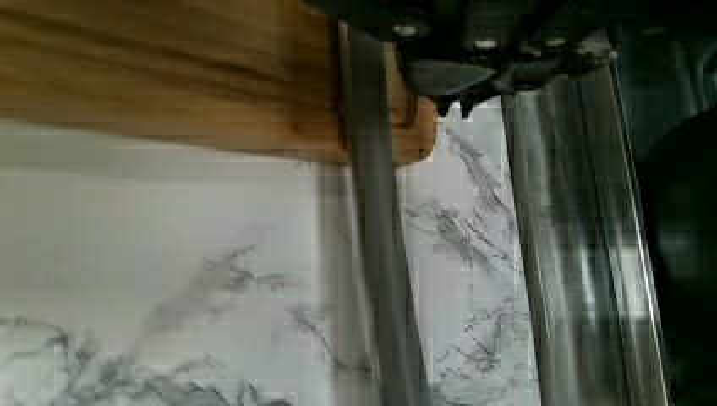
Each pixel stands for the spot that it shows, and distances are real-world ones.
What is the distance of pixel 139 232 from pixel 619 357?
10.40 inches

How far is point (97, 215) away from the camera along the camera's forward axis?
159 millimetres

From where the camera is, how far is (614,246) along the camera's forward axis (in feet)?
1.014

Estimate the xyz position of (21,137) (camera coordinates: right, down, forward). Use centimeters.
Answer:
(-9.9, -1.7, 14.9)

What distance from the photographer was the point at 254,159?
199 mm

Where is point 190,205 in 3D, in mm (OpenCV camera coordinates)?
(-60, 3, 179)

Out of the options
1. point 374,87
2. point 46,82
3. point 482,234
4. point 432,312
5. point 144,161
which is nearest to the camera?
point 46,82

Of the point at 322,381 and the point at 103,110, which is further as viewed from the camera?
the point at 322,381

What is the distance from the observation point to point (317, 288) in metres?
0.208

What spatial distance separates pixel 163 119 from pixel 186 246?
0.143ft

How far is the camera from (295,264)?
0.667ft

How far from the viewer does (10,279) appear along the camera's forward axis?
14.2cm

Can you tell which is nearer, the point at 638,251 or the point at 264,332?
the point at 264,332

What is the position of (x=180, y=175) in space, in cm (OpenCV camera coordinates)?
(-6.4, -0.8, 17.9)

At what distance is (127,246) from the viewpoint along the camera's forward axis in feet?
0.537

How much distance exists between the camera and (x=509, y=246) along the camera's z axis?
302mm

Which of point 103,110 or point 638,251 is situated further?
point 638,251

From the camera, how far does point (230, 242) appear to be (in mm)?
187

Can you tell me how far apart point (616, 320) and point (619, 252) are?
0.039 meters

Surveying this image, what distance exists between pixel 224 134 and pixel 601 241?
0.781ft

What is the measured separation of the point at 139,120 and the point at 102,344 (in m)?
0.067

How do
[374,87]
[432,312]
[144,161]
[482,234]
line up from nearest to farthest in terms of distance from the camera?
[144,161] → [374,87] → [432,312] → [482,234]

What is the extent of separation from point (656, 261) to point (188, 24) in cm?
27.7
